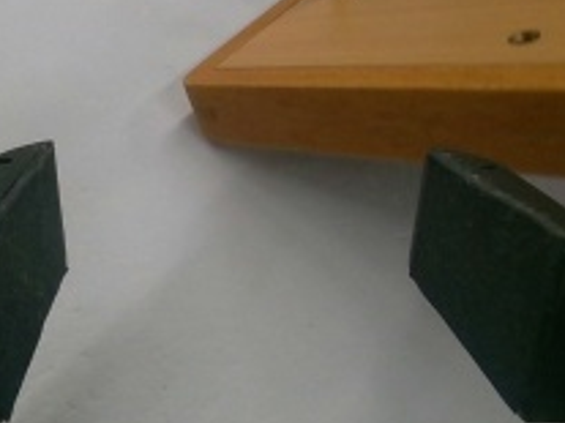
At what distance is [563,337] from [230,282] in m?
0.087

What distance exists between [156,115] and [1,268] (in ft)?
0.352

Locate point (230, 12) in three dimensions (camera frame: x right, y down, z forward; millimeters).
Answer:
(-19, -71, 210)

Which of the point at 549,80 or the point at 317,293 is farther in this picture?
the point at 317,293

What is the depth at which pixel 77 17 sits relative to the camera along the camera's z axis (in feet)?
0.627

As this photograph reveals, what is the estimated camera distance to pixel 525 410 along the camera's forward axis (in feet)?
0.285

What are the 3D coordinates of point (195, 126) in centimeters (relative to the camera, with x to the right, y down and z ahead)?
(-2.7, -2.6, 17.8)

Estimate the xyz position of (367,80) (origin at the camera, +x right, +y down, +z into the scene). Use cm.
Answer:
(1.9, -3.0, 13.7)

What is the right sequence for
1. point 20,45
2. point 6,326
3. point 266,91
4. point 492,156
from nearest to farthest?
point 6,326
point 492,156
point 266,91
point 20,45

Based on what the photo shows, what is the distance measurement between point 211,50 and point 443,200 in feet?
0.394

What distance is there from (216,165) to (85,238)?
0.045 meters

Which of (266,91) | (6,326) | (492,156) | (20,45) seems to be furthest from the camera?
(20,45)

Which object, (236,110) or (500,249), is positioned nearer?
(500,249)

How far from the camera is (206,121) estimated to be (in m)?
0.171

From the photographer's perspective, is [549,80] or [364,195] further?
[364,195]

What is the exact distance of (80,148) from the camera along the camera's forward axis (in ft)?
0.536

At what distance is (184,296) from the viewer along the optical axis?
0.487ft

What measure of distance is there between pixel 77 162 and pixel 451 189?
105mm

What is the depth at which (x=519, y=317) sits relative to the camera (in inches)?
3.38

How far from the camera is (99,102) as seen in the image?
17.4cm

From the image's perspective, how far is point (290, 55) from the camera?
162mm

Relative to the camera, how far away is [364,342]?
0.155 m

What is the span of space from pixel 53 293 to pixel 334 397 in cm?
7.6
